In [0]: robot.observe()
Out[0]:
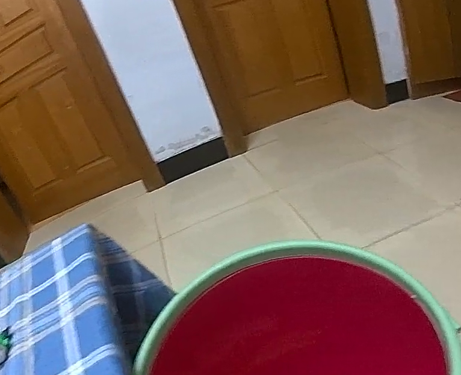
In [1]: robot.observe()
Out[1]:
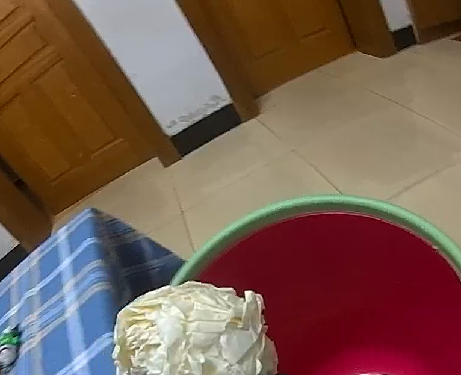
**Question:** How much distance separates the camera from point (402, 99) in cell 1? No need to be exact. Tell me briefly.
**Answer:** About 145 centimeters.

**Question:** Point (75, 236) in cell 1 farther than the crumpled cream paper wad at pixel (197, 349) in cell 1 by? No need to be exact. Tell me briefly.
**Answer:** 30 centimeters behind.

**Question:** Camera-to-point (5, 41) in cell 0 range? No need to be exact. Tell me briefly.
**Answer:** Roughly 159 centimeters.

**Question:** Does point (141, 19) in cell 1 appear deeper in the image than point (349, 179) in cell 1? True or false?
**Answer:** True

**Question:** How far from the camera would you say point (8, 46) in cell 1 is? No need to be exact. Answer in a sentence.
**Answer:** That's 159 centimeters.

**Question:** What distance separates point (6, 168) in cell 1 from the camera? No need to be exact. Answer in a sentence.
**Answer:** It's roughly 192 centimeters from the lens.

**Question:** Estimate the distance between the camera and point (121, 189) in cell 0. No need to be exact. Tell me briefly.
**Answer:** Roughly 202 centimeters.

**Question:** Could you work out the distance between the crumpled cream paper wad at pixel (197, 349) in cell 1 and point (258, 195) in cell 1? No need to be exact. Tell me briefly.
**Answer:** Looks like 121 centimeters.

